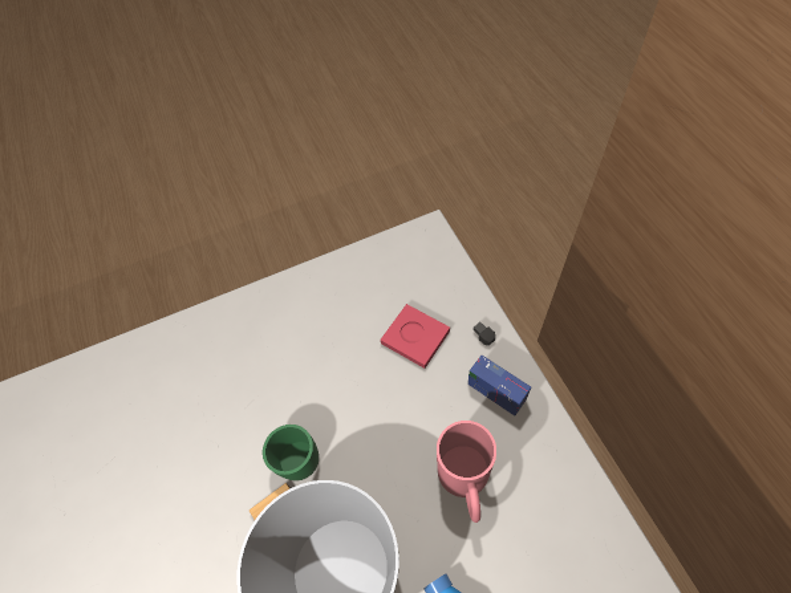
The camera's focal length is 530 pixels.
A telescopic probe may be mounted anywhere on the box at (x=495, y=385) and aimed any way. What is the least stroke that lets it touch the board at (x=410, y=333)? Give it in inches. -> 2.4 in
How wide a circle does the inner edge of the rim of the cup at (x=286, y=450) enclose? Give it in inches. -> 2.1 in
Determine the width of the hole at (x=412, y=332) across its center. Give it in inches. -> 1.3 in
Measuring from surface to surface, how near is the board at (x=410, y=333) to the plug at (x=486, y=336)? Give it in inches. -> 1.3 in
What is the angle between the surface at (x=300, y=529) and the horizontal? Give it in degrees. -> 78 deg
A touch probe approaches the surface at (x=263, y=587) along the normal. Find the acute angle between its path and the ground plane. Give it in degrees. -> 9 deg
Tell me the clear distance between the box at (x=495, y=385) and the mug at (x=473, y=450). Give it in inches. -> 2.6 in
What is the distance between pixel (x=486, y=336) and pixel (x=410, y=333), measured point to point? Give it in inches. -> 4.2 in
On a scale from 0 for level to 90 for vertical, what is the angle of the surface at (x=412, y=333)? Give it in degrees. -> 1 deg
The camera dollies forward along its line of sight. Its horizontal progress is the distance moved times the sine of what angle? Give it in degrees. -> 31 deg
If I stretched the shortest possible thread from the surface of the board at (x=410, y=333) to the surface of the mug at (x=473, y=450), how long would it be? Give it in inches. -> 4.5 in
